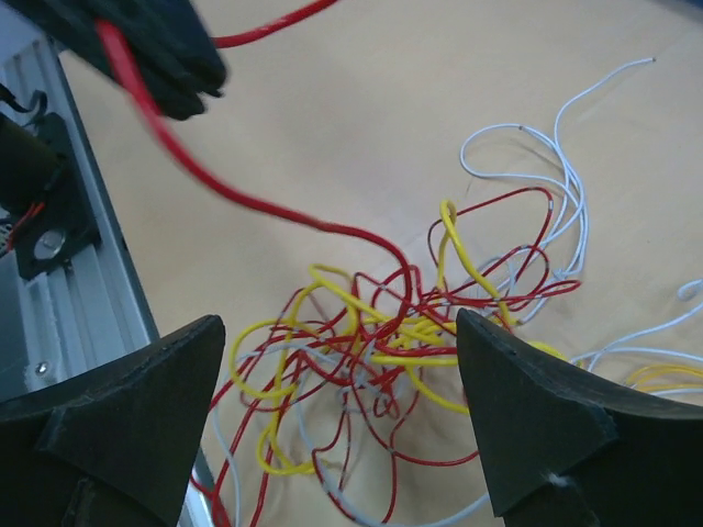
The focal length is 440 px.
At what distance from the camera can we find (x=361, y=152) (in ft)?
0.966

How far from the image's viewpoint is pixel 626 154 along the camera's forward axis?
234 mm

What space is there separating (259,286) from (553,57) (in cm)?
24.0

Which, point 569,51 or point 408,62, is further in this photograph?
point 408,62

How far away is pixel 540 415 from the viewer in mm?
82

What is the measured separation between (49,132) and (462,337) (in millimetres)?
453

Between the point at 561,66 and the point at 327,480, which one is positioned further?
the point at 561,66

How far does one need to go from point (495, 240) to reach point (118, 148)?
1.119 ft

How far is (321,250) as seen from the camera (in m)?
0.269

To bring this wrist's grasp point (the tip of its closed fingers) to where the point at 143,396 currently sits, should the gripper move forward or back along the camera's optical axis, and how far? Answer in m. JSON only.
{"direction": "back", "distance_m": 0.057}

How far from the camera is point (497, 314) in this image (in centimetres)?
21.5

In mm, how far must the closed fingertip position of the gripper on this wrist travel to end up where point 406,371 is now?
79

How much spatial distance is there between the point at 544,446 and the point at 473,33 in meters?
0.311

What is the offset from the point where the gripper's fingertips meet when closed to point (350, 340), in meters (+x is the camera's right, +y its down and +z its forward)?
(0.004, 0.018, 0.067)

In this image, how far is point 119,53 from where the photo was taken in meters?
0.077

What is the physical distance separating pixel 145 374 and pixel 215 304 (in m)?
0.188

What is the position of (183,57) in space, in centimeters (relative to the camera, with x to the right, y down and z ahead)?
(-3.2, -4.0, 8.1)

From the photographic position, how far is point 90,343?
293mm

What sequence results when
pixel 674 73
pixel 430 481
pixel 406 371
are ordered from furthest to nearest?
pixel 674 73, pixel 406 371, pixel 430 481

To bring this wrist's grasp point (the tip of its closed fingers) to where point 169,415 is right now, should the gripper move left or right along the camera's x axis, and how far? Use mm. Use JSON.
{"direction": "left", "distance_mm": 40}

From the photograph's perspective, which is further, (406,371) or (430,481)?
(406,371)

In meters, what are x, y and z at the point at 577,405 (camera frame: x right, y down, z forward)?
(0.036, 0.023, 0.070)

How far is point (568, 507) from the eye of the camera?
2.86 inches

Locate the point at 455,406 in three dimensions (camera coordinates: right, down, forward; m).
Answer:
(0.047, 0.065, 0.201)

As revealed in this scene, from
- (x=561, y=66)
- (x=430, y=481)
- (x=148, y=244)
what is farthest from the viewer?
(x=148, y=244)

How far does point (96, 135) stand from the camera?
409 mm

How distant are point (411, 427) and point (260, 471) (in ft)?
0.264
